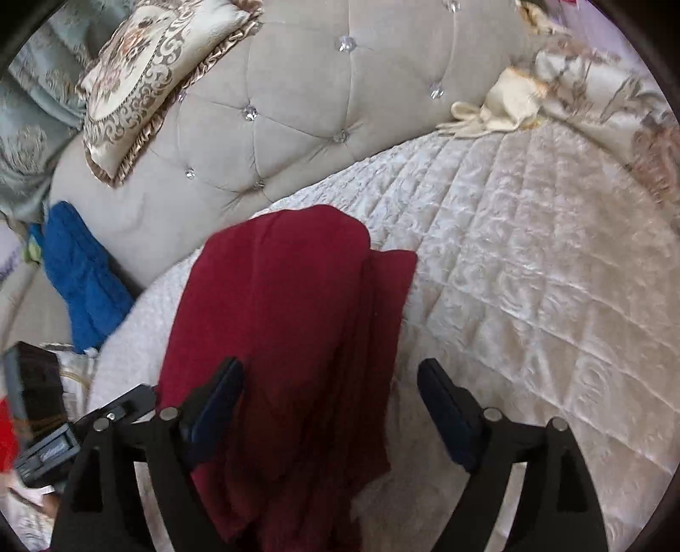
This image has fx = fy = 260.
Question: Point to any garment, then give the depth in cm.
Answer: 276,323, 12.7 centimetres

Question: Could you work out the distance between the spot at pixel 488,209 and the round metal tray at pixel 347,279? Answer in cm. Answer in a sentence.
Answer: I don't see a round metal tray.

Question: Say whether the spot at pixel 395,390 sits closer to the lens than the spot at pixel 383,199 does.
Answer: yes

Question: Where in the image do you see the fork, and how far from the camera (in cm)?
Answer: I don't see the fork anywhere in the frame.

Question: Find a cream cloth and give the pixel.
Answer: 502,106

